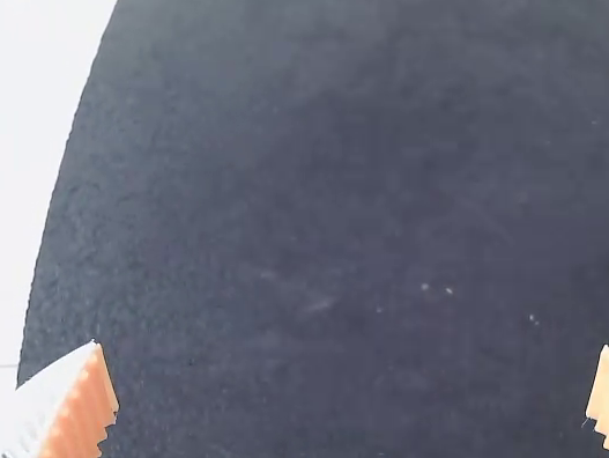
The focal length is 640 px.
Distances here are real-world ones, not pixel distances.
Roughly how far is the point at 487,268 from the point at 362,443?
0.152 m

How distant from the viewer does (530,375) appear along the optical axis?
36.9 cm

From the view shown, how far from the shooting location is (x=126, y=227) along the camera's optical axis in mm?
467

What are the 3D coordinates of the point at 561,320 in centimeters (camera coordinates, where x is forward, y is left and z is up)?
(39.2, -16.9, -6.0)

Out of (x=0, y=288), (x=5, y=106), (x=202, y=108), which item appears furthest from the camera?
(x=5, y=106)

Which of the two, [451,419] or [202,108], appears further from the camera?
[202,108]

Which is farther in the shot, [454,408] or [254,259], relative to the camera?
[254,259]

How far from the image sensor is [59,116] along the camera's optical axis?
5.700 ft

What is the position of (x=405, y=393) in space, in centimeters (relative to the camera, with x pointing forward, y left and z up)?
(36.9, -5.9, -9.8)

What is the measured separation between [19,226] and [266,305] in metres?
1.286

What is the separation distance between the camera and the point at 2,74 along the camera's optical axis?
1.948 m

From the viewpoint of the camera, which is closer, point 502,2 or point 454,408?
point 454,408

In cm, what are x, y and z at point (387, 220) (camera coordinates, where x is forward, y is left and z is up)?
(45.5, -5.9, 0.6)

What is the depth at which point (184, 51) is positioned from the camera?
2.021 feet

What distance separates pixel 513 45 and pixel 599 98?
10.8cm

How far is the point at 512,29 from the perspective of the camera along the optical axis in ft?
2.022

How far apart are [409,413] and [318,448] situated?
0.058m

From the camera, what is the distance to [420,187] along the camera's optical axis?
474 mm

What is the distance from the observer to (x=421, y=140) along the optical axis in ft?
1.666

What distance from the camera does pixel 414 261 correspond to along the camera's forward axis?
431mm

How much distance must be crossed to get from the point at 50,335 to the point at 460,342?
0.280 m

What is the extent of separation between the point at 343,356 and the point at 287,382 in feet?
0.127

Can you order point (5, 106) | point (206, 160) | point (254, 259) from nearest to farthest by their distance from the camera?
point (254, 259)
point (206, 160)
point (5, 106)
